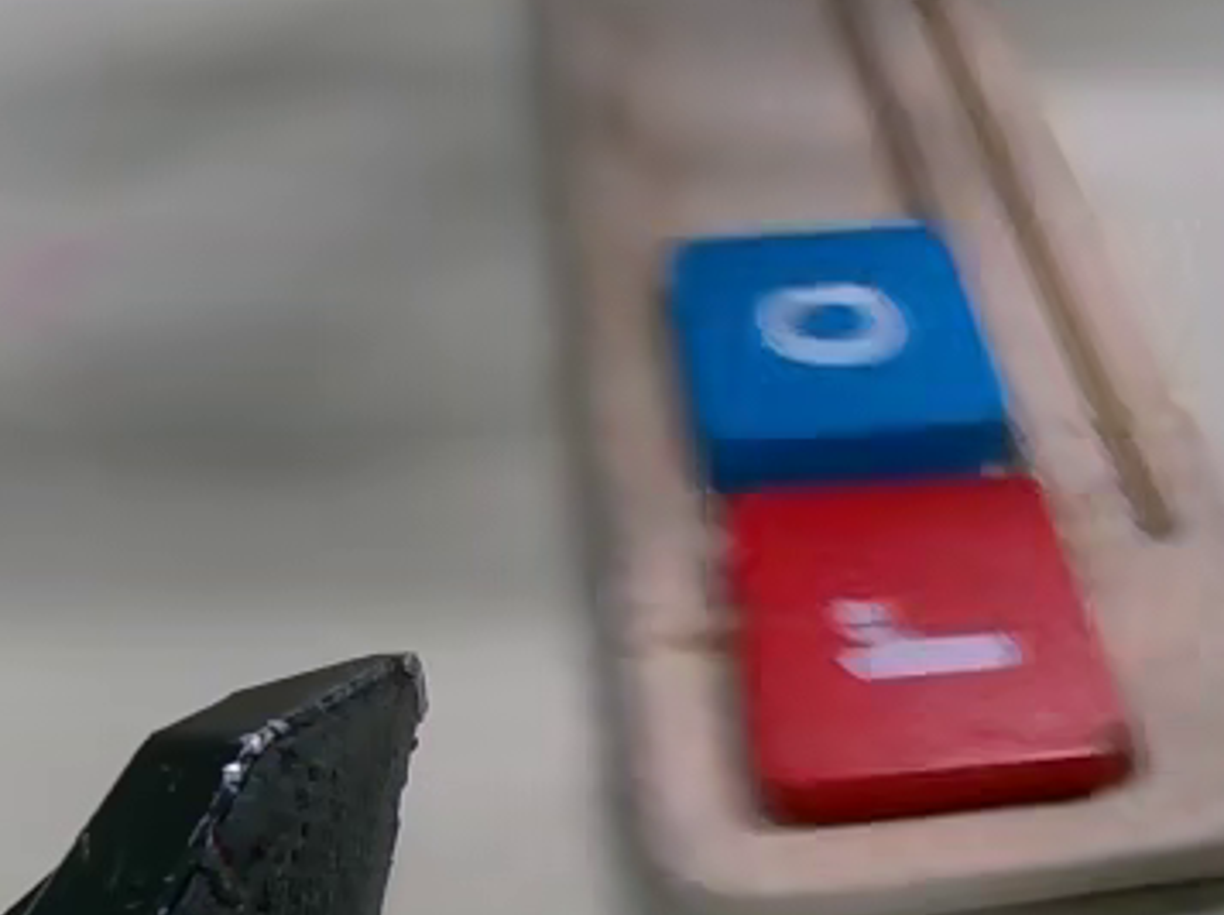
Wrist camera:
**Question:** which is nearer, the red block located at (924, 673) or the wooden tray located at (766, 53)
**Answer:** red block

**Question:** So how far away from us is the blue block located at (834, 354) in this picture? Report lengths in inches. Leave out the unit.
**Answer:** 5.6

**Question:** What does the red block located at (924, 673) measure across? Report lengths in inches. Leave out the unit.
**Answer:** 1.3

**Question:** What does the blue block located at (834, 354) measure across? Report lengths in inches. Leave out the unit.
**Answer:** 1.3

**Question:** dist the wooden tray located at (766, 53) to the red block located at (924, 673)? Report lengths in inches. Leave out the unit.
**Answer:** 4.5

